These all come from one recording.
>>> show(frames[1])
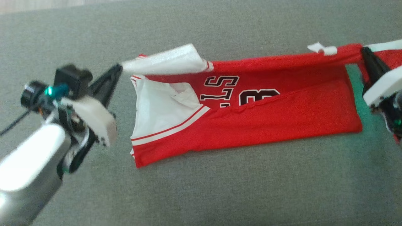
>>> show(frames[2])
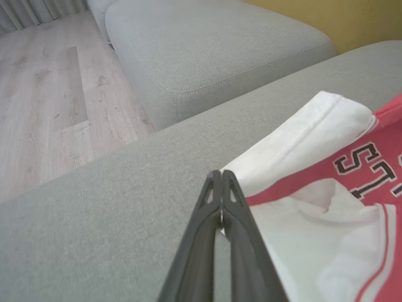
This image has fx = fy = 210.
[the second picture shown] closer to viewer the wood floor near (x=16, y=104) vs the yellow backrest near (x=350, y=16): The yellow backrest
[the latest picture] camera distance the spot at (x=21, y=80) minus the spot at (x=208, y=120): 1.178m
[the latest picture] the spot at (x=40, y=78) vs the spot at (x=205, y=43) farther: The spot at (x=40, y=78)
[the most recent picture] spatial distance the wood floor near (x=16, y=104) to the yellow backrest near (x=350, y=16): 1.692m
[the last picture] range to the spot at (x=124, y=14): 0.919m
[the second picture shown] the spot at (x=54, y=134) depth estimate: 1.020m
